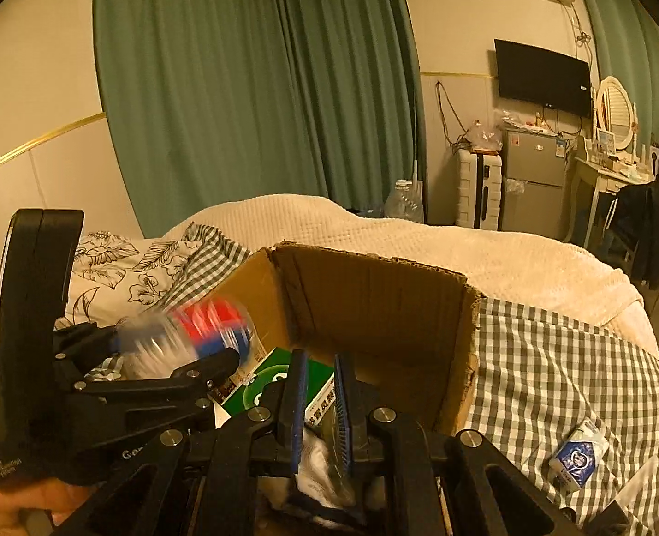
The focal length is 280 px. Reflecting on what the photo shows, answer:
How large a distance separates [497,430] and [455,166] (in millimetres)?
2008

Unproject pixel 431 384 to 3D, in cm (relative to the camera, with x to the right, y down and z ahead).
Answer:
(11.3, 12.6, 28.0)

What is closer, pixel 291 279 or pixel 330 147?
pixel 291 279

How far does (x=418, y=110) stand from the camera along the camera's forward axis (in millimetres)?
1758

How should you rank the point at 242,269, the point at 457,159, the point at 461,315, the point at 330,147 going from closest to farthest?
the point at 461,315
the point at 242,269
the point at 457,159
the point at 330,147

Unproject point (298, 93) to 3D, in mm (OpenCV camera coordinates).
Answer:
(-235, -1399, 1959)

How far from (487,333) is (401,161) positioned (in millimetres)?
1997

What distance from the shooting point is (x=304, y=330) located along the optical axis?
0.373 m

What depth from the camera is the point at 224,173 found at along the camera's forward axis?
4.538 ft

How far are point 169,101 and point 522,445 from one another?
1.522 meters

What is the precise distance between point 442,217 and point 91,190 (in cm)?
220.6

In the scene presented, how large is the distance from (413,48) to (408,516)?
2244 mm

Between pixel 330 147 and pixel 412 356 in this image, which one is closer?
pixel 412 356

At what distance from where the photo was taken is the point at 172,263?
471 millimetres

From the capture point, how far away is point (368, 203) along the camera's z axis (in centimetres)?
235.7

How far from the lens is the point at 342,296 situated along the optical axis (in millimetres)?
306

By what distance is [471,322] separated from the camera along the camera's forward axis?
0.574ft

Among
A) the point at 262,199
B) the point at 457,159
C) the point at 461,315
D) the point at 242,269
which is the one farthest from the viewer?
the point at 457,159

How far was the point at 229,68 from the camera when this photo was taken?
1.276 meters

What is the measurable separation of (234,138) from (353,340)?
1470 mm

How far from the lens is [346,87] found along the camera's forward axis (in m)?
1.886

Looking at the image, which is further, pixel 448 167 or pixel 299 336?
pixel 448 167

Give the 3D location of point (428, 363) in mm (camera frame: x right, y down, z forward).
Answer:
(110, 104, 289)
